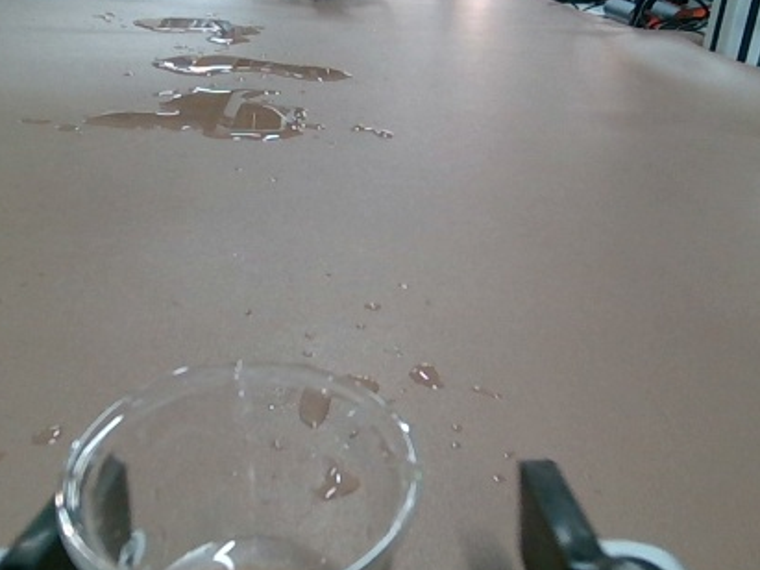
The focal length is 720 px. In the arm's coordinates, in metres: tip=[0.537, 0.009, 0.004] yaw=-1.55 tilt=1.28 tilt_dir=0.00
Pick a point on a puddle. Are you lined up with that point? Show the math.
Puddle: at (243, 115)
Going straight down, the gripper lands at: (319, 502)
Offset right in the picture ≈ -0.068 m
Offset up in the picture ≈ 0.333 m
Picture right, in the arm's axes = (cos(yaw), sin(yaw)) = (cos(-1.55), sin(-1.55)) = (0.021, -1.000)
Picture up, in the arm's axes = (-sin(yaw), cos(yaw)) = (1.000, 0.021)
Move = offset right * picture right + offset up * picture up = -0.068 * (0.021, -1.000) + 0.333 * (1.000, 0.021) = (0.332, 0.075) m
Goal = tip + move = (0.537, 0.009) + (0.332, 0.075) = (0.869, 0.084) m
Length of the move = sqrt(0.332^2 + 0.075^2) = 0.340 m
Lined up (within 0.02 m)? 0.340 >= 0.02, so no
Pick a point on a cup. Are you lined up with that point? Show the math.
Cup: at (235, 500)
Going straight down, the gripper lands at: (319, 502)
Offset right in the picture ≈ -0.019 m
Offset up in the picture ≈ -0.002 m
Picture right, in the arm's axes = (cos(yaw), sin(yaw)) = (cos(-1.55), sin(-1.55)) = (0.021, -1.000)
Picture up, in the arm's axes = (-sin(yaw), cos(yaw)) = (1.000, 0.021)
Move = offset right * picture right + offset up * picture up = -0.019 * (0.021, -1.000) + (-0.002) * (1.000, 0.021) = (-0.002, 0.019) m
Goal = tip + move = (0.537, 0.009) + (-0.002, 0.019) = (0.535, 0.028) m
Length of the move = sqrt((-0.002)^2 + 0.019^2) = 0.019 m
Lined up (within 0.02 m)? 0.019 < 0.02, so yes
